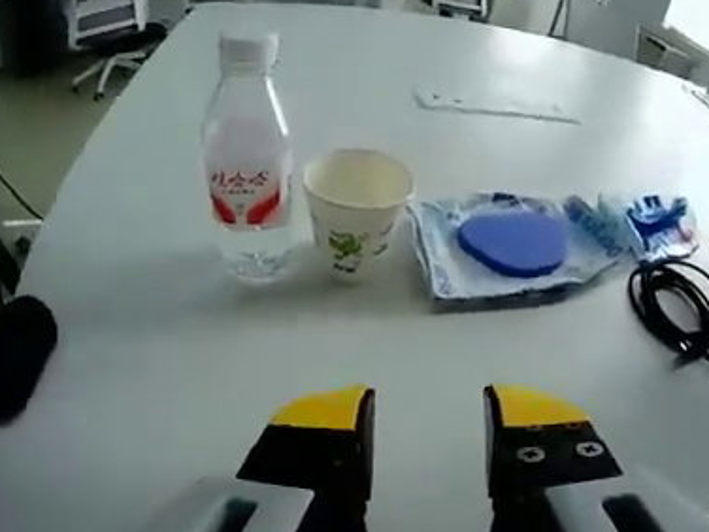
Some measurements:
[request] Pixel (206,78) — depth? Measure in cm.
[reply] 51.9
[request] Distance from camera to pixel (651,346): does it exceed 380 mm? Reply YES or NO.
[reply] NO
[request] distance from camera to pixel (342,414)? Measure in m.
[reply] 0.098
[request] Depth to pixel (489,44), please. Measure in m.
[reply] 0.808
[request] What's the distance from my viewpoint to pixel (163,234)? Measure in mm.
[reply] 313
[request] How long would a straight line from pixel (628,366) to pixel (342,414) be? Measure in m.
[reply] 0.274
